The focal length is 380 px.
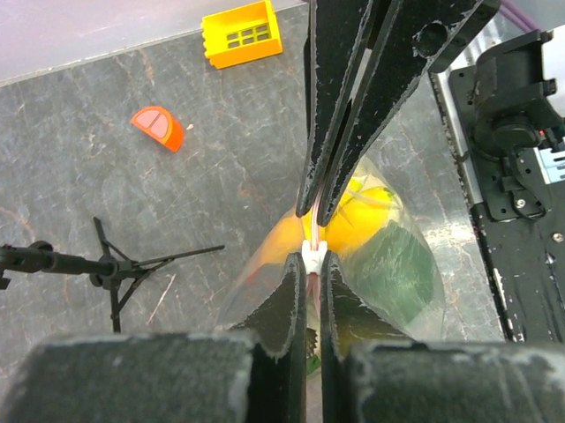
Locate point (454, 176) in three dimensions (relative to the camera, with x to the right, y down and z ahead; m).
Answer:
(0.207, -0.042, 0.442)

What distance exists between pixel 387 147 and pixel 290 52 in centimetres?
19.5

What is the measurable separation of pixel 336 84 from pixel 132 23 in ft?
1.952

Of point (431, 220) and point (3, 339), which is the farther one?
point (3, 339)

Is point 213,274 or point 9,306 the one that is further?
point 9,306

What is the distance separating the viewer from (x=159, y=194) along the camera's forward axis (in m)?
0.526

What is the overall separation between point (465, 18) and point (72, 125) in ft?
1.993

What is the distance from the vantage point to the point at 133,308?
498 mm

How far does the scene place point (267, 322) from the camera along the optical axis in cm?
8.2

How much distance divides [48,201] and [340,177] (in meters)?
0.550

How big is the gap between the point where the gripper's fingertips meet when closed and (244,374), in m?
0.117

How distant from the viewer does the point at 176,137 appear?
525 mm

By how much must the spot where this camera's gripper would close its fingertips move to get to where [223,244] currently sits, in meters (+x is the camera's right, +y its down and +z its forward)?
(-0.085, 0.022, 0.340)

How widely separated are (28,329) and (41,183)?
19.9cm

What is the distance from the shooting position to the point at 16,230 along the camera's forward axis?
56.4cm

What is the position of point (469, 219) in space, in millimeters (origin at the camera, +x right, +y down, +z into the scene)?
(219, 10, 427)

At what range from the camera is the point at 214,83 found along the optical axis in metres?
0.547

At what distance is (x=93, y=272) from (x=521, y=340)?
0.458m

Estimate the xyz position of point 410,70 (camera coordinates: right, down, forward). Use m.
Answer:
(0.037, -0.041, 0.106)

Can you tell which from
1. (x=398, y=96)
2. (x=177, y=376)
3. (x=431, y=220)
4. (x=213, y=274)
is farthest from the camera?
(x=213, y=274)

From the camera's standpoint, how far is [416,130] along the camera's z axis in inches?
18.31

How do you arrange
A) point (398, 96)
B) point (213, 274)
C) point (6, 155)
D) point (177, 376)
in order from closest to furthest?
point (177, 376) → point (398, 96) → point (213, 274) → point (6, 155)

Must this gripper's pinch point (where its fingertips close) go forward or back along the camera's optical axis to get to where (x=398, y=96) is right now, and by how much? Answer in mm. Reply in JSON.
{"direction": "back", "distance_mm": 37}

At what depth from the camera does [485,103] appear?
0.332 meters

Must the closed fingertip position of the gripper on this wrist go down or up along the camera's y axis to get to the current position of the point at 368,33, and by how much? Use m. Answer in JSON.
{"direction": "up", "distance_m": 0.069}

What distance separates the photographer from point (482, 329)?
1.306 ft
